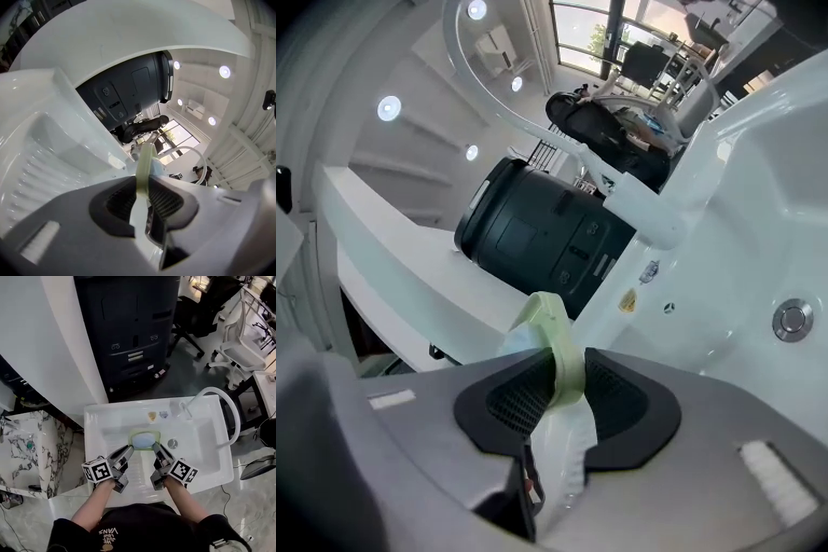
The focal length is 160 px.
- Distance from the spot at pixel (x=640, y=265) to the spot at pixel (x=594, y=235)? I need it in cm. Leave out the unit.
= 40.9
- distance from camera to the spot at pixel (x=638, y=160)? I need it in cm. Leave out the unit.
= 74.6
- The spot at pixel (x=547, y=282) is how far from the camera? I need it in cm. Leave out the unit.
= 65.3
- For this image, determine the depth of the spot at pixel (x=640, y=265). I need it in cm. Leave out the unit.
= 24.3
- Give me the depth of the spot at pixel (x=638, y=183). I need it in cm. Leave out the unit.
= 16.3
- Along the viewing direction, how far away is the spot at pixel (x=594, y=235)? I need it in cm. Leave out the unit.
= 62.5
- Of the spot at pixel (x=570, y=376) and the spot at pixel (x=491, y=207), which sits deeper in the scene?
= spot at pixel (x=491, y=207)
